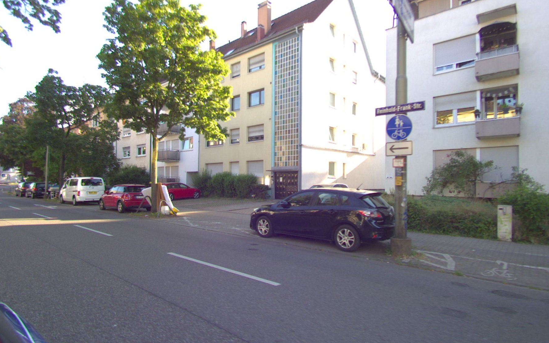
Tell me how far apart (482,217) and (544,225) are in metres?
1.42

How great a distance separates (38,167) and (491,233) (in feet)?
146

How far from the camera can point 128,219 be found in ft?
42.5

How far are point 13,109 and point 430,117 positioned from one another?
72043 mm

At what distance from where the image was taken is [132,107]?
45.3 ft

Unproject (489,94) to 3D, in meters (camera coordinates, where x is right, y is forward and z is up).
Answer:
(10.65, 15.51, 3.71)

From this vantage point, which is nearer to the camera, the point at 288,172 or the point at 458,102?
the point at 458,102

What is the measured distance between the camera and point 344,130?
26142 millimetres

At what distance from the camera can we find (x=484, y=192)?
47.4 ft

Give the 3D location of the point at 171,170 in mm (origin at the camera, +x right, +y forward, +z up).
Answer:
(-10975, 32401, 107)

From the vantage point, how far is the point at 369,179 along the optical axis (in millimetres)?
29837

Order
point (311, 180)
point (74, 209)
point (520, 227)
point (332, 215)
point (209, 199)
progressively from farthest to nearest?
point (209, 199), point (311, 180), point (74, 209), point (520, 227), point (332, 215)

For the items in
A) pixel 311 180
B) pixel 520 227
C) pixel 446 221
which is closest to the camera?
pixel 520 227

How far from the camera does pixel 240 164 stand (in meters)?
25.2

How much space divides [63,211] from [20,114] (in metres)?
59.2

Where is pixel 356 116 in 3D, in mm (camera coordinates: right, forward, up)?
(7472, 28330, 4919)

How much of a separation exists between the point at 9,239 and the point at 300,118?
17148mm

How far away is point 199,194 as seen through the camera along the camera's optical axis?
25.9 m

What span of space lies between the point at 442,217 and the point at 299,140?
1275 centimetres

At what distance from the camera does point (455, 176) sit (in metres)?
15.6

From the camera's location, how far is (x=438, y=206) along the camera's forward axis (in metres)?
11.0

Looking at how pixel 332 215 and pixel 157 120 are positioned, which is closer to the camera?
pixel 332 215
